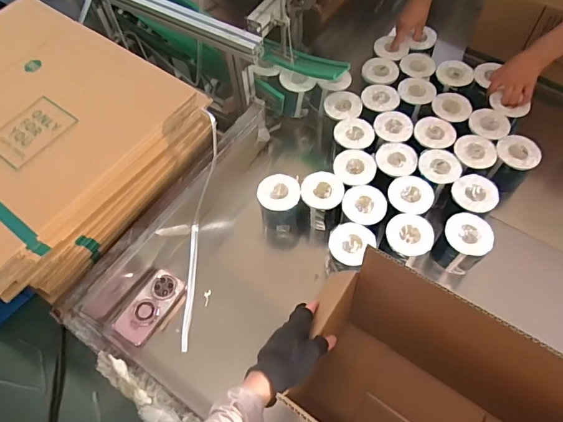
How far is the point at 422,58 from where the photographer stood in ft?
3.729

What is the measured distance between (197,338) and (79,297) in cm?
26.0

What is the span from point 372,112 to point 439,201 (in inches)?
10.98

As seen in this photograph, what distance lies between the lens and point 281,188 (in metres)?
0.963

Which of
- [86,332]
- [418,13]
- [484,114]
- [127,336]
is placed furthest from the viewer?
[418,13]

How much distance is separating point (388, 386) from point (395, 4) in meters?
1.178

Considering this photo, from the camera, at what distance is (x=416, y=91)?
1.100 metres

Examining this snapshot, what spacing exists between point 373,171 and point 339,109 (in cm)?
20.8

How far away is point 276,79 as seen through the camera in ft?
3.638

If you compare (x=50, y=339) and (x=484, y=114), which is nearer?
(x=484, y=114)

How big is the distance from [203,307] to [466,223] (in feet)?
1.979

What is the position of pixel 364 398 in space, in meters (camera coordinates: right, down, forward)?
(0.162, 0.367, 0.826)

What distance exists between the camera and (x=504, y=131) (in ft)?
3.328

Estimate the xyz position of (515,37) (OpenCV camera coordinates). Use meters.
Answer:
(0.639, -0.474, 1.149)

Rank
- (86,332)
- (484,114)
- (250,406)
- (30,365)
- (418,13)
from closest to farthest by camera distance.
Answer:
(250,406)
(86,332)
(484,114)
(418,13)
(30,365)

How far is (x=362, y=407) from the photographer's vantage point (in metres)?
0.820

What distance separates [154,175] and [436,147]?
667 millimetres

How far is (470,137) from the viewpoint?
1.022 metres

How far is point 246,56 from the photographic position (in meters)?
0.971

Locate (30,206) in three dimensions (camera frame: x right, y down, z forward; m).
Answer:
(-0.475, -0.009, 0.797)

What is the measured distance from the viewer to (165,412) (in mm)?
689

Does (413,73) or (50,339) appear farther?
(50,339)

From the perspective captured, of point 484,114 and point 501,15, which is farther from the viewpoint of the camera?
point 501,15
